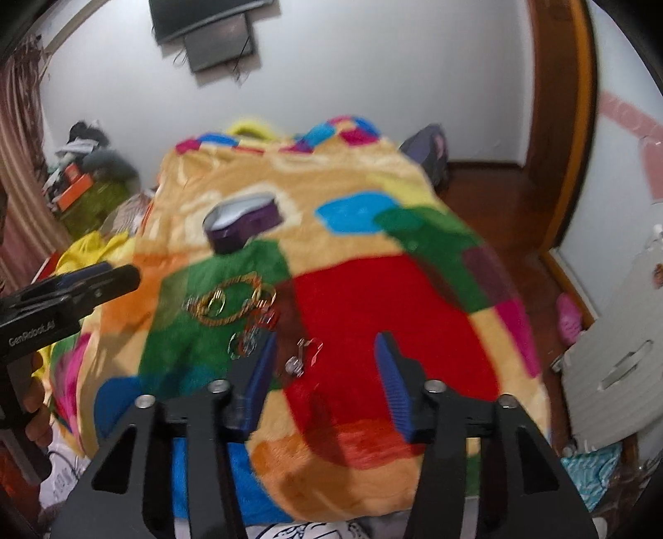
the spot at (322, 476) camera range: 12.4 cm.
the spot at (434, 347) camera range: 16.6 cm.
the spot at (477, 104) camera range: 123.5 cm.
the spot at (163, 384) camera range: 16.1 cm.
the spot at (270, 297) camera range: 22.1 cm.
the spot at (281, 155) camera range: 74.5 cm.
